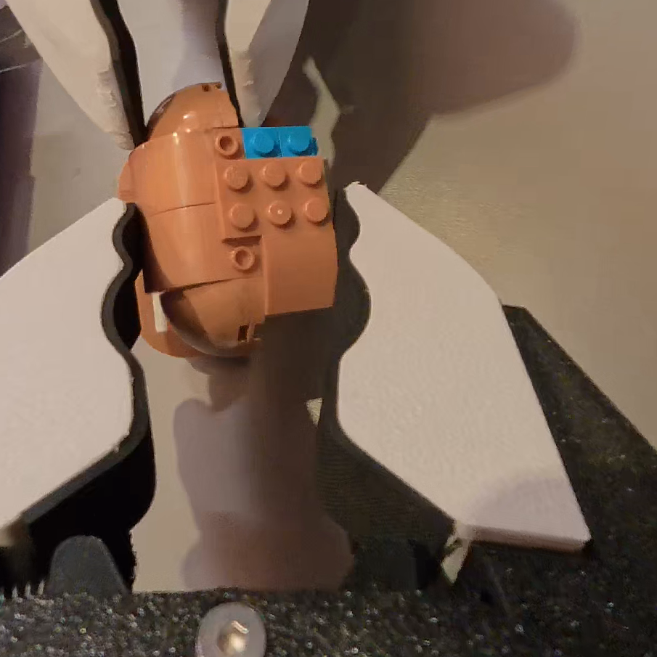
[INFO] the point at [305, 237] depth: 12.1 cm.
[INFO] depth reading for the point at [417, 52]: 17.7 cm.
[INFO] viewer distance to the point at [578, 301]: 15.8 cm.
[INFO] the point at [158, 358] distance to camera: 18.1 cm.
[INFO] nearer the camera, the point at [562, 300] or the point at [301, 58]: The point at [562, 300].
